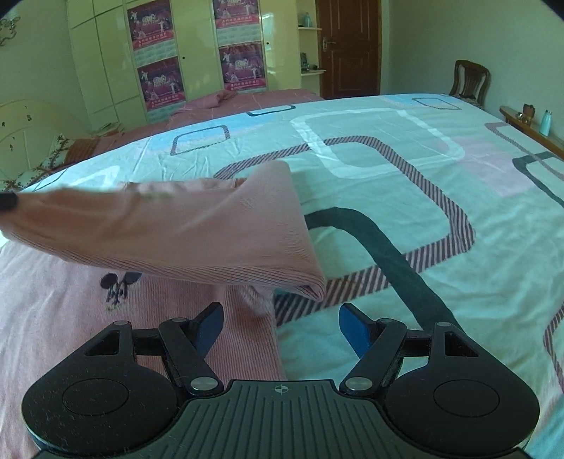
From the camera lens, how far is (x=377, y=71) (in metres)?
2.646

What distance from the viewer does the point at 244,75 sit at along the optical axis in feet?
6.635

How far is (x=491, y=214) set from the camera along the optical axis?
21.9 cm

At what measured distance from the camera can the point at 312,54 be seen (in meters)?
2.333

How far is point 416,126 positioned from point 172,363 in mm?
498

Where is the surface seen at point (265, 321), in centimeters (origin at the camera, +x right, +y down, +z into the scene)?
(-1.0, 4.9, 16.2)

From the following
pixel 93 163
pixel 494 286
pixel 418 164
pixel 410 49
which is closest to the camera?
pixel 494 286

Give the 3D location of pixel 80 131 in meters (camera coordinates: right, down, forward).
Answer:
(-1.766, -0.985, 1.646)

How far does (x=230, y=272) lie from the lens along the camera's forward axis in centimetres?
14.1

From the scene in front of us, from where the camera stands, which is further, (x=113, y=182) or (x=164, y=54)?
(x=164, y=54)

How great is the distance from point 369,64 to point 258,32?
1.556m

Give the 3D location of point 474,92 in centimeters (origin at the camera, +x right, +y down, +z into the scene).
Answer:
(160.6, -126.0, 146.2)

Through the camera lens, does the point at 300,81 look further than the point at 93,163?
Yes

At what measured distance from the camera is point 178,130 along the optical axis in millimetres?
497

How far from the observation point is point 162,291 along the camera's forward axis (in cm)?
18.8

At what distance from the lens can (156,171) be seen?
1.172 feet

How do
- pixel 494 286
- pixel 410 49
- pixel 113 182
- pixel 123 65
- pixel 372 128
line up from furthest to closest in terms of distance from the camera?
pixel 410 49
pixel 123 65
pixel 372 128
pixel 113 182
pixel 494 286

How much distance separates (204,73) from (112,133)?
982 mm

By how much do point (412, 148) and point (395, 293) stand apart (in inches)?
10.38

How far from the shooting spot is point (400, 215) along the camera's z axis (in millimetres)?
236

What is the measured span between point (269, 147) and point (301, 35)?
2.691 meters

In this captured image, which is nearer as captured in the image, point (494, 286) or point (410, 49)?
point (494, 286)

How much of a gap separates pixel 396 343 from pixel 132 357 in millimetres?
81
